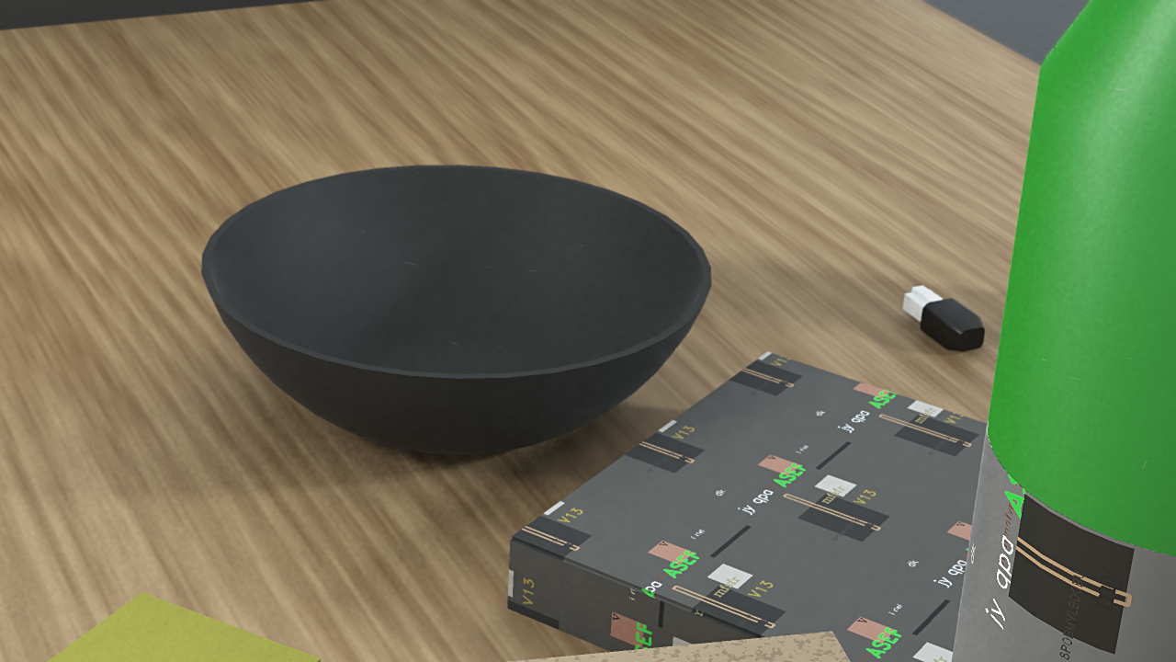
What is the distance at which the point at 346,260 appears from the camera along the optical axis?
0.82 metres

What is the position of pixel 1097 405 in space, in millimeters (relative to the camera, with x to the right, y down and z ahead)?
(96, 14, 417)

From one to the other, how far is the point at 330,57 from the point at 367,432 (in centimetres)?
41.9

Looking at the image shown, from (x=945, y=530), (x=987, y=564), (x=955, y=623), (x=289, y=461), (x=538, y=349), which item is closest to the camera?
(x=987, y=564)

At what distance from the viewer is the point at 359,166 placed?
38.53 inches

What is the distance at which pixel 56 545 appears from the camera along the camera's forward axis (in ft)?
2.26

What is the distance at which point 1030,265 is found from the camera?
42.9 cm

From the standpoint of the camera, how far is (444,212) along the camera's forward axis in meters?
0.84

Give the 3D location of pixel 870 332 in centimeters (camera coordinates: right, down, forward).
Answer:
(10.9, 0.1, 85.4)

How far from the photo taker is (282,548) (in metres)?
0.69

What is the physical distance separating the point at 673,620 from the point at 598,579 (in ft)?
0.09

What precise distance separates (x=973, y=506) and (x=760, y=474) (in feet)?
0.22

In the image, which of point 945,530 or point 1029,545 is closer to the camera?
point 1029,545

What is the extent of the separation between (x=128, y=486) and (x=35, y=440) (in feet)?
0.15

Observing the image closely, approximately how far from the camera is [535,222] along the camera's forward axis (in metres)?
0.84

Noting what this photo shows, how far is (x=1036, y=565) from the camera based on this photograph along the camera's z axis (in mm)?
440

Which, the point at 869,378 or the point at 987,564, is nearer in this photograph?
the point at 987,564
